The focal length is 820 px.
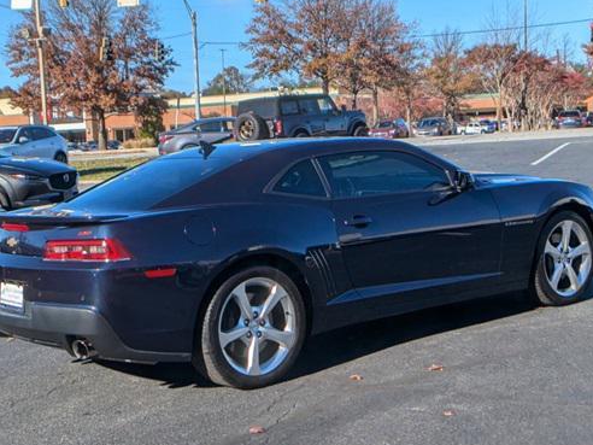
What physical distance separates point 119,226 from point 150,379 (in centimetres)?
116

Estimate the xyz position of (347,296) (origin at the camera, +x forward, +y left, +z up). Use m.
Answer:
(5.07, -0.32, -0.46)

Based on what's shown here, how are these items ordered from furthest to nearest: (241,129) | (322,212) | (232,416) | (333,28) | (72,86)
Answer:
1. (72,86)
2. (333,28)
3. (241,129)
4. (322,212)
5. (232,416)

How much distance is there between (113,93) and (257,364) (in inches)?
1920

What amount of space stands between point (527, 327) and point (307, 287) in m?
1.79

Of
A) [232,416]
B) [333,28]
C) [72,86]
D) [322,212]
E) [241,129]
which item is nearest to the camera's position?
[232,416]

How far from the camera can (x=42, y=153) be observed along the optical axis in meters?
22.3

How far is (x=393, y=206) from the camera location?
5391mm

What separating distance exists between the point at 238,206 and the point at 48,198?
8619 millimetres

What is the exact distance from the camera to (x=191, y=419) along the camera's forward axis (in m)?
4.29

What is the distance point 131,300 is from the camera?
432cm

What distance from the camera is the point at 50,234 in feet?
14.9

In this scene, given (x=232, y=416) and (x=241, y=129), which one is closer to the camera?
(x=232, y=416)

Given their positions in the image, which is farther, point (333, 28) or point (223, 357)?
point (333, 28)

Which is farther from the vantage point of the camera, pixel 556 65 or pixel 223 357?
pixel 556 65

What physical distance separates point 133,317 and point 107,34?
49.9 meters

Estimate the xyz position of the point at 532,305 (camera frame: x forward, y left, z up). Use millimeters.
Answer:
(6356, -1833, -647)

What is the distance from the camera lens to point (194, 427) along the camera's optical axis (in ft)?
13.6

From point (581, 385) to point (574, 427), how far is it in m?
0.64

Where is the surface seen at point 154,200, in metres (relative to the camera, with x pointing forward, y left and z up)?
(4.76, 0.83, 0.13)

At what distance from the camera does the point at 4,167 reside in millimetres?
12620

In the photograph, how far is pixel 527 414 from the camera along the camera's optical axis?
13.4 ft

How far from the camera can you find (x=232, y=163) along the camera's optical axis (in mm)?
5114
